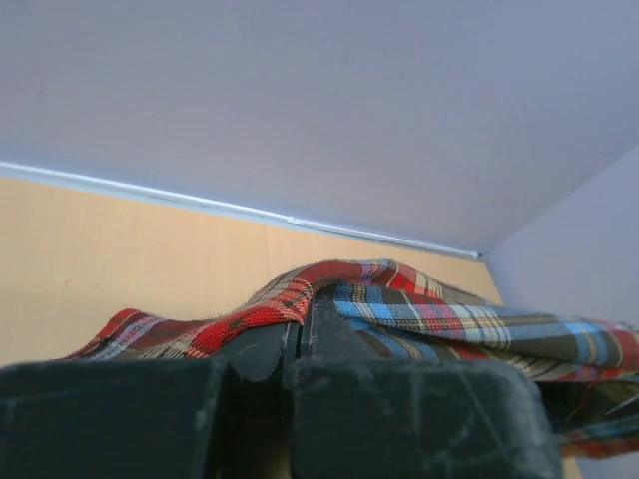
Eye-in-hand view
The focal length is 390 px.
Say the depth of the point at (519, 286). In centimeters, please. 93.2 centimeters
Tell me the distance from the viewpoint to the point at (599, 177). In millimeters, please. 804 millimeters
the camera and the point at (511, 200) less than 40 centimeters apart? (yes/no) no
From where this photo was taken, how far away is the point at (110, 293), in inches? 20.9 inches
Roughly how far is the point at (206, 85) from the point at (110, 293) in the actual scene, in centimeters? 31.1 centimeters
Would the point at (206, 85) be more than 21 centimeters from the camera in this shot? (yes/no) yes
